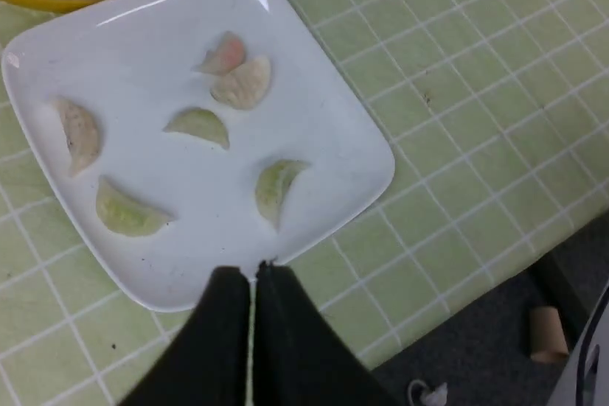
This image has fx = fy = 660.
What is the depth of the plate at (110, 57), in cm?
51.0
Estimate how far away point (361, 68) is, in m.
0.561
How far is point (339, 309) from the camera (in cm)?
47.2
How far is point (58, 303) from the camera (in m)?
0.427
